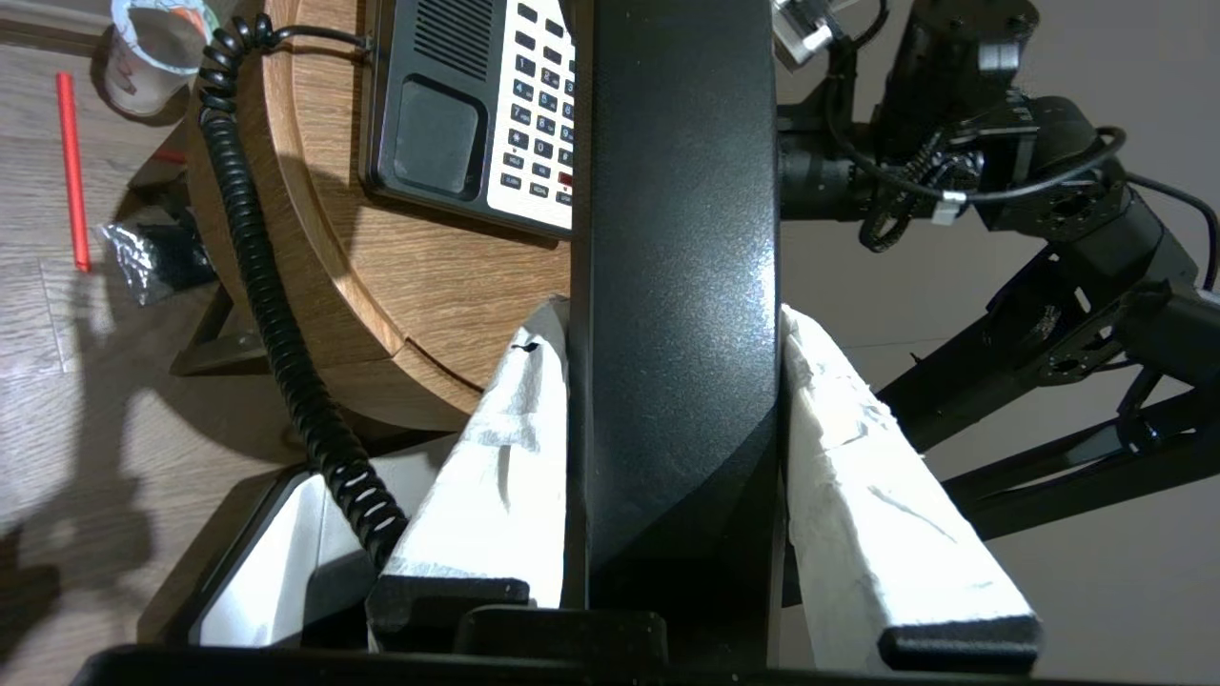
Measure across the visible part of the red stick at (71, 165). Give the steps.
Real size ≈ 23.2 cm
Opposite edges: (63, 72), (82, 270)
Size in pixels = √((82 - 63)² + (270 - 72)²) = 199 px
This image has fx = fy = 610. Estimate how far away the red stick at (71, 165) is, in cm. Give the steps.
Distance from the camera = focal length × real size / size in pixels = 610 × 23.2 / 199 = 71.1 cm
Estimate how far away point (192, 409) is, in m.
0.79
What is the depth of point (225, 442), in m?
0.81
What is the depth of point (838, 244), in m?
0.98
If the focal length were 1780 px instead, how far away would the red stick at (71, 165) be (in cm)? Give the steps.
Distance from the camera = focal length × real size / size in pixels = 1780 × 23.2 / 199 = 207.5 cm
